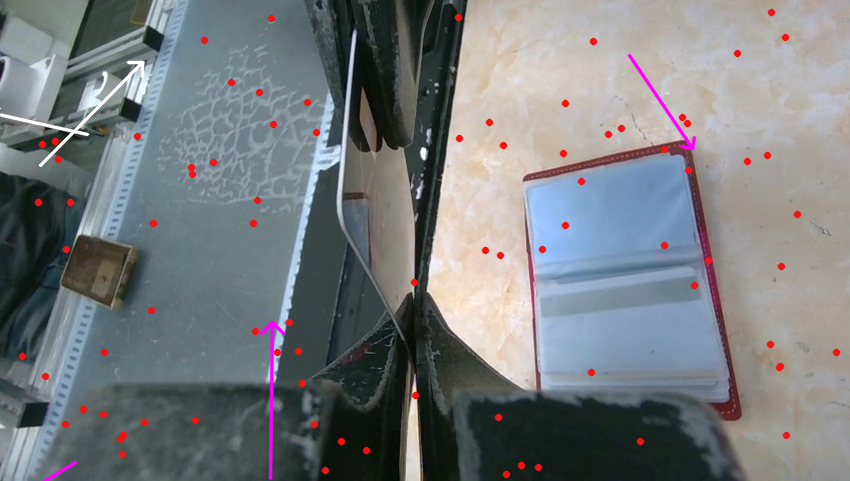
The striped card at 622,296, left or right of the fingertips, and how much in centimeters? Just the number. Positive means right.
11.7
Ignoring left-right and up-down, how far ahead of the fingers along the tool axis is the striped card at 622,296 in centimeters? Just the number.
5.5
